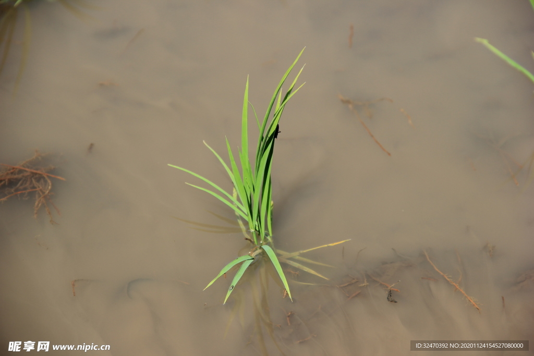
Input: For this image, determine the depth of the green rice plant located at <256, 190>. Measure in m. Round it. Just the number.
Output: 0.29
Input: What's the distance to the submerged leaf located at <277, 267> from the camera position? Measure in m. Round it. Just the number.
Output: 0.29
Input: Which is the closer of the two, the straw debris located at <452, 283> or the point at <198, 107>?
Output: straw debris located at <452, 283>
Input: Work out how far the point at <406, 257> is from the camera's viewpoint. Measure in m. Round it. Just the number.
Output: 0.32
Input: How far is the green leaf blade located at <216, 187> from where the picture was taken? Measure in m. Round it. Just the number.
Output: 0.31
Input: the point at <197, 180> vs the point at <90, 59>, which is further away
Output: point at <90, 59>
